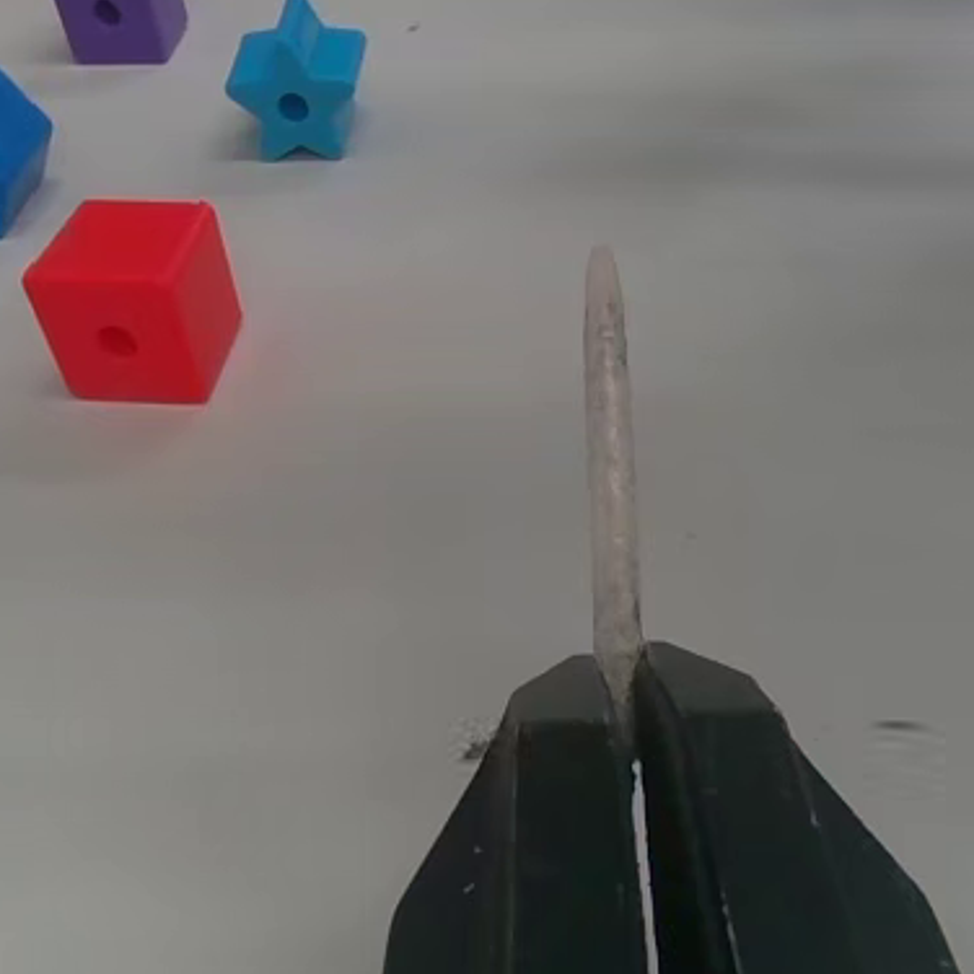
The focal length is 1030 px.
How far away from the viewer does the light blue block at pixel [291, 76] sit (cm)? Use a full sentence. In camera coordinates, the light blue block at pixel [291, 76] has a depth of 25.1 centimeters.
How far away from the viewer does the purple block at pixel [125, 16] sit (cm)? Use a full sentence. In camera coordinates, the purple block at pixel [125, 16] has a depth of 29.6 centimeters.
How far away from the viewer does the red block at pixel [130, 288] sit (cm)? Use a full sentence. In camera coordinates, the red block at pixel [130, 288] has a depth of 18.9 centimeters.
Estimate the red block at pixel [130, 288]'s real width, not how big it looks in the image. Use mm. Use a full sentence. To fit around the red block at pixel [130, 288], the fingers should spread 41 millimeters.
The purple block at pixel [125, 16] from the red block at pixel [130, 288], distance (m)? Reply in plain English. Straight-line distance, the purple block at pixel [125, 16] to the red block at pixel [130, 288]: 0.161 meters.
